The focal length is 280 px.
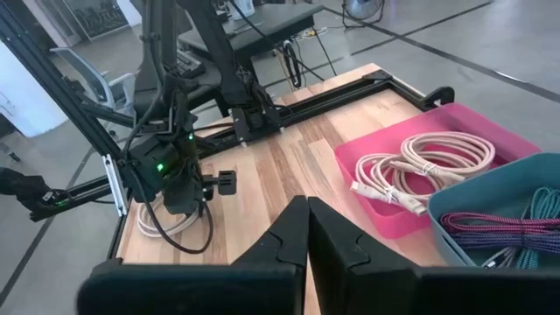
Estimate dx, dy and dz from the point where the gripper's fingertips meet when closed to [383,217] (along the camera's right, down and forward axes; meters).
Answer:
(0.132, 0.063, 0.283)

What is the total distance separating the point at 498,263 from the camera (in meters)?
0.36

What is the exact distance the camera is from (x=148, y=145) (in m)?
0.44

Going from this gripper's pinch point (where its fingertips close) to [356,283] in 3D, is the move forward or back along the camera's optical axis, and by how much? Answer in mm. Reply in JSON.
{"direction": "back", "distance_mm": 53}

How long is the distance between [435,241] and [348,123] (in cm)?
35.6

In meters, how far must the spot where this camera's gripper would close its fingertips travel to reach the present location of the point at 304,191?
0.46

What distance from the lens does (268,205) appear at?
1.850ft

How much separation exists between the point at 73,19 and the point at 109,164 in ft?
16.52

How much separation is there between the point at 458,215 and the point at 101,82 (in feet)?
10.80

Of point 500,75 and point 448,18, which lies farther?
point 448,18

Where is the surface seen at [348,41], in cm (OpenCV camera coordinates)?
(87.4, -147.8, 361.7)

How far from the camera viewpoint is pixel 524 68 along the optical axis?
2175 millimetres

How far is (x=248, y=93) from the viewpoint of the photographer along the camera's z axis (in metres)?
0.70

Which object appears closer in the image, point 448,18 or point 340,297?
point 340,297

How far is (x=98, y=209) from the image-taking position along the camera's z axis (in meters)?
2.35

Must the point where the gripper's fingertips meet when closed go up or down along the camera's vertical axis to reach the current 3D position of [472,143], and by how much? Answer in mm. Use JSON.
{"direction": "up", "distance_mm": 44}

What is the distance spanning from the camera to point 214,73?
103.6cm

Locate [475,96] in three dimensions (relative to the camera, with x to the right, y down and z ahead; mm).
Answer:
(1437, -451, 2084)

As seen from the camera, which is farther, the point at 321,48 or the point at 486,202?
the point at 321,48

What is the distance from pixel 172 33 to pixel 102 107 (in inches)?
11.68

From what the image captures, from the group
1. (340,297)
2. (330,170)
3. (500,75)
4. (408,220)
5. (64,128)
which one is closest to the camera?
(340,297)

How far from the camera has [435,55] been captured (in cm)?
272.9

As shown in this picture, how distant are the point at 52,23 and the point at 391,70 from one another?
4.80 m

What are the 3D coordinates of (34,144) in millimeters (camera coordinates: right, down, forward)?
(-3196, -173, 3697)

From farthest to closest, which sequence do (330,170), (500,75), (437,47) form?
(437,47), (500,75), (330,170)

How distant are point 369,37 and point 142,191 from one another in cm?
372.1

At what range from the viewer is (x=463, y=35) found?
113.32 inches
